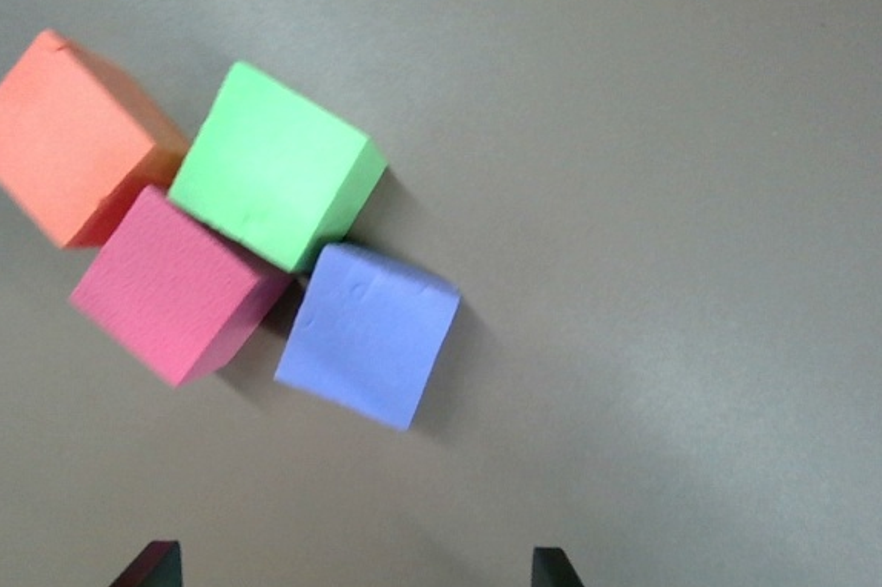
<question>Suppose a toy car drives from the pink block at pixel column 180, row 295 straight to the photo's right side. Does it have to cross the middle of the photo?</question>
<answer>Yes.</answer>
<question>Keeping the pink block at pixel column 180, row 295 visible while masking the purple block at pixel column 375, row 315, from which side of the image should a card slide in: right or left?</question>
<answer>Right.</answer>
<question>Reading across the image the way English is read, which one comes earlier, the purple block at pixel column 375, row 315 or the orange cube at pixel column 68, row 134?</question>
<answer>The orange cube.</answer>
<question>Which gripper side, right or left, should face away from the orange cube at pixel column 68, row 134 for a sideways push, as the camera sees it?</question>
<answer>Right.</answer>
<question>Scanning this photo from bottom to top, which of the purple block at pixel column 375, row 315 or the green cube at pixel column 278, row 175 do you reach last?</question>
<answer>The green cube.</answer>
